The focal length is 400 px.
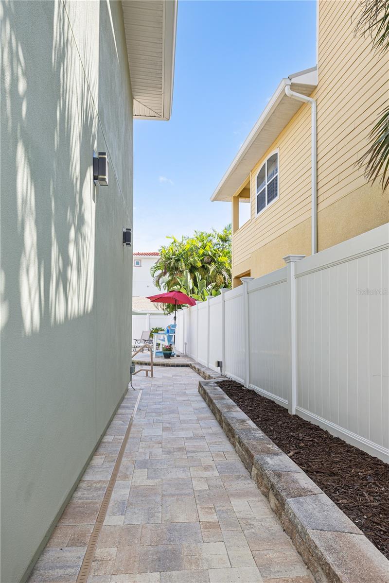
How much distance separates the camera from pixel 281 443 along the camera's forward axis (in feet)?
12.3

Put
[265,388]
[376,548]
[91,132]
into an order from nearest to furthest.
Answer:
[376,548]
[91,132]
[265,388]

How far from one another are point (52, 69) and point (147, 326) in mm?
21273

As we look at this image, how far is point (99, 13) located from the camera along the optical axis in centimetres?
420

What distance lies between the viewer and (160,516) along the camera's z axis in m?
2.80

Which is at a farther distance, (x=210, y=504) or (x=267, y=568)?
(x=210, y=504)

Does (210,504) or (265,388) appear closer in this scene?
(210,504)

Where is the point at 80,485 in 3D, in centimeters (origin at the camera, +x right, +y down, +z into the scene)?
(-95, 162, 331)

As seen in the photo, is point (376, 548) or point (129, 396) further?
point (129, 396)

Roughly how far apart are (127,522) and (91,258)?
226 centimetres

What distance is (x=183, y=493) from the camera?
320cm

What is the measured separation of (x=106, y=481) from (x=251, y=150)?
9.16 m

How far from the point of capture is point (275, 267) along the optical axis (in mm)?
9828

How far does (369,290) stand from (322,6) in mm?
7311

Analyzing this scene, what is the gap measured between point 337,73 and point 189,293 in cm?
1191

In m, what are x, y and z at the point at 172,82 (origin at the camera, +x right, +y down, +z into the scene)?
(-0.41, -3.98, 7.56)

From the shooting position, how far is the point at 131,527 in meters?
2.64

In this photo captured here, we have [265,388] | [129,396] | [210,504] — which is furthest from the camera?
[129,396]

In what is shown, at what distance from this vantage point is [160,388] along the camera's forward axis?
8570 mm

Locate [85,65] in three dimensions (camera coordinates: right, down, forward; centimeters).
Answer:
(-96, -200, 351)

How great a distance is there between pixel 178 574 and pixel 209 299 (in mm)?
8861

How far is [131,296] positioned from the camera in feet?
27.3

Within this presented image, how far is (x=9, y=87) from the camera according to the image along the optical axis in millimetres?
1754
